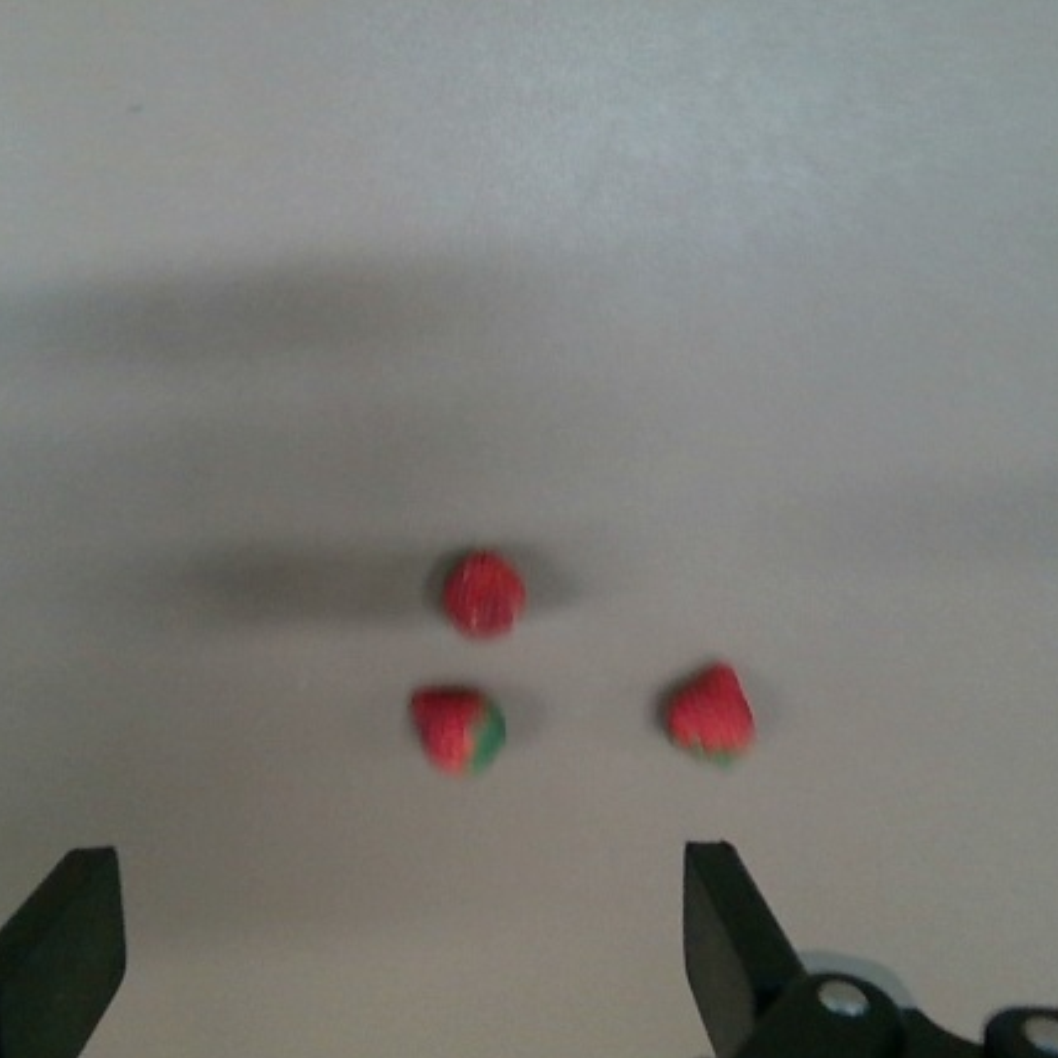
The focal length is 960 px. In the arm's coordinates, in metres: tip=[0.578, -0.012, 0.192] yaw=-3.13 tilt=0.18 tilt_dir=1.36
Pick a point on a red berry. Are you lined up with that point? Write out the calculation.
Red berry: pixel (487, 595)
Where the gripper would land: (453, 523)
Offset right in the image ~ 0.012 m
Offset up in the image ~ -0.021 m
Image right, in the arm's axes = (cos(yaw), sin(yaw)) = (cos(-3.13), sin(-3.13)) = (-1.000, -0.012)
Image up, in the arm's axes = (-sin(yaw), cos(yaw)) = (0.012, -1.000)
Move = offset right * image right + offset up * image up = 0.012 * (-1.000, -0.012) + (-0.021) * (0.012, -1.000) = (-0.012, 0.021) m
Target = tip + move = (0.578, -0.012) + (-0.012, 0.021) = (0.566, 0.009) m
Length of the move = sqrt((-0.012)**2 + 0.021**2) = 0.024 m
Lined up (within 0.02 m)? 0.024 >= 0.02, so no
